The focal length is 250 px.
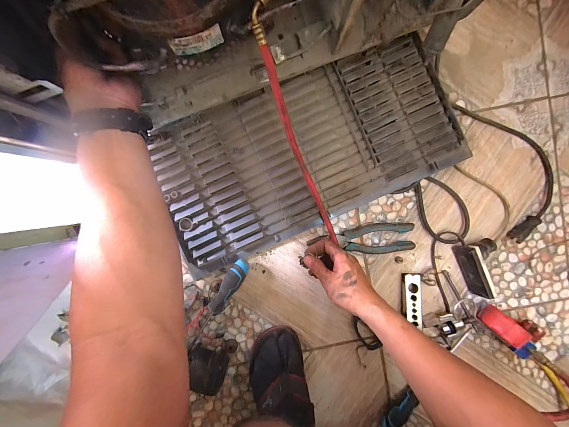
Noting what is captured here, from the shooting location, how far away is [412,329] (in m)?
0.33

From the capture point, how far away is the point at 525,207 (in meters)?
0.49

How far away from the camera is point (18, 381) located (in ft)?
1.14

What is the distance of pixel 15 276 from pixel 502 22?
862 millimetres

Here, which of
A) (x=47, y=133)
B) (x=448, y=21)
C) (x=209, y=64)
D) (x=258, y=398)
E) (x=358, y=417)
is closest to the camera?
(x=448, y=21)

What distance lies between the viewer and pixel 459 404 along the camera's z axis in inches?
10.85

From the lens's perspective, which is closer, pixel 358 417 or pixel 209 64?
pixel 209 64

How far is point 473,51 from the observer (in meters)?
0.47

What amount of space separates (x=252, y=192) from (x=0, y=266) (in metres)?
0.35

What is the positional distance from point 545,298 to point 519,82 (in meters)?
0.43

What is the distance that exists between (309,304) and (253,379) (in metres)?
0.17

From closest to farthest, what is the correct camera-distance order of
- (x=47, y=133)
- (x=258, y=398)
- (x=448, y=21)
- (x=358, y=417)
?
(x=448, y=21) → (x=47, y=133) → (x=258, y=398) → (x=358, y=417)

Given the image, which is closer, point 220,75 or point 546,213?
point 220,75

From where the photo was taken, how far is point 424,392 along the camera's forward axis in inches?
12.00

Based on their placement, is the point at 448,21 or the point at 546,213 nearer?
the point at 448,21

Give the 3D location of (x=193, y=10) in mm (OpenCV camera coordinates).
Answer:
(-85, -189, 236)

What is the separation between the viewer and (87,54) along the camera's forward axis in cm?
29.7

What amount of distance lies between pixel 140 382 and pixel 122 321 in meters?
0.06

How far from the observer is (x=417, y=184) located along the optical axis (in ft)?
1.56

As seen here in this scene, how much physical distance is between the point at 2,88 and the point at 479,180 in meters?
0.68

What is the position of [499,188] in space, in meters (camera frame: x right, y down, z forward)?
(0.416, -0.049, 0.489)

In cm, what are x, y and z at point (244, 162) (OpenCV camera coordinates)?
(-7.2, -9.3, 45.9)

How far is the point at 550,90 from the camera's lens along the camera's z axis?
1.581ft
